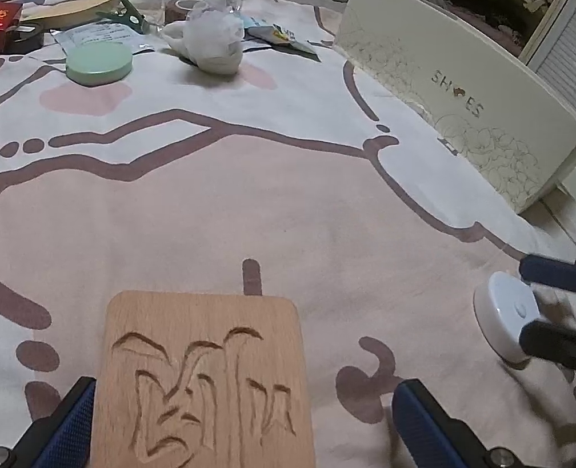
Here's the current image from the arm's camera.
How far is the patterned bedspread @ <194, 190> from me, looking through this camera in millimeters?
Answer: It's roughly 152 millimetres from the lens.
what is distance of the carved wooden block @ <205, 407> to the camera
Measure in millimeters.
Answer: I'd say 84 millimetres.
What depth would a depth sensor at the camera report for the point at <28, 126> in millimeters?
Answer: Around 149 millimetres.
